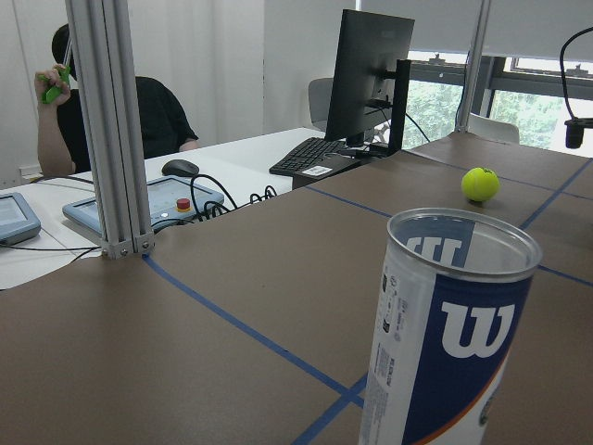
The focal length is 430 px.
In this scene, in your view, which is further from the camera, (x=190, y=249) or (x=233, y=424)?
(x=190, y=249)

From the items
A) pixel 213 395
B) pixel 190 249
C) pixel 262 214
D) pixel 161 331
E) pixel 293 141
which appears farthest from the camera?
pixel 293 141

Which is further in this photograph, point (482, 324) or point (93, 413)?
point (93, 413)

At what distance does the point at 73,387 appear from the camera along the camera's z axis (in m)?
0.393

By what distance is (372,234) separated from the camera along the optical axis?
2.321ft

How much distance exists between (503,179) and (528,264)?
0.878 m

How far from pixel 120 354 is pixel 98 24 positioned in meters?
0.366

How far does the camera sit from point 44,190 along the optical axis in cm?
109.1

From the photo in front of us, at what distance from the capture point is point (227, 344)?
45.4cm

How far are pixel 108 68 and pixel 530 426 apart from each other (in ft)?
1.890

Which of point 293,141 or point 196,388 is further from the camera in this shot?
point 293,141

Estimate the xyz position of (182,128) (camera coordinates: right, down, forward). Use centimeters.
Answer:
(-45.5, -38.4, 172.3)

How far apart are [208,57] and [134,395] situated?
2.426m

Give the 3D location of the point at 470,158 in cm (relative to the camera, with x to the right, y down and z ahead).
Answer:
(46.5, -17.7, 115.1)

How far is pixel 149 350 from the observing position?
44.0 cm

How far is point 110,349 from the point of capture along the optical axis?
0.441 metres

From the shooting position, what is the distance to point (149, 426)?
35.9 cm

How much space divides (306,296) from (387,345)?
30.5cm

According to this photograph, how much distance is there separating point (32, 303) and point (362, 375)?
0.386 metres

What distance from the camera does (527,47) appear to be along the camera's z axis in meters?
2.261

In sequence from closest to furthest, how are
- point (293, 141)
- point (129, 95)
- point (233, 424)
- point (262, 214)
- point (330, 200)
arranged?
point (233, 424), point (129, 95), point (262, 214), point (330, 200), point (293, 141)

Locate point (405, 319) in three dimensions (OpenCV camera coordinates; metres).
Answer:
(0.056, 0.049, 0.221)

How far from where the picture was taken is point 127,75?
527mm
